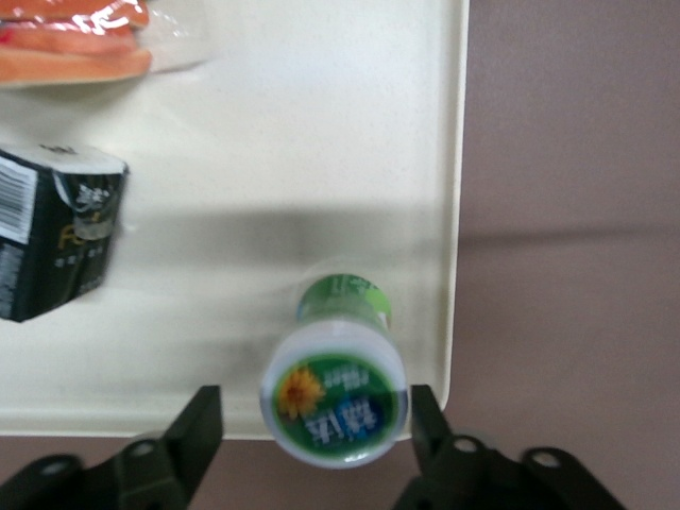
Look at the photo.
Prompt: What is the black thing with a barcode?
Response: It is a small black package with a white top.

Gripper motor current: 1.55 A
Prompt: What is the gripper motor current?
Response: The gripper motor current is 1.55 A.

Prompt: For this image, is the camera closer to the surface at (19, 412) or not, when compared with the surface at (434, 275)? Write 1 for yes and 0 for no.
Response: 0

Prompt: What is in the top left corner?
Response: It is a clear plastic package of orange, stick-shaped food.

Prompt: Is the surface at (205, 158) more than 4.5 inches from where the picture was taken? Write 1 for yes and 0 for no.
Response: 1

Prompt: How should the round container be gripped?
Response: Gently, by its sides.

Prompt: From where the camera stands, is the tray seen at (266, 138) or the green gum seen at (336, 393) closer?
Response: green gum

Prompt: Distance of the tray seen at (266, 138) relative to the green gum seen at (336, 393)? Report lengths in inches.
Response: 5.0

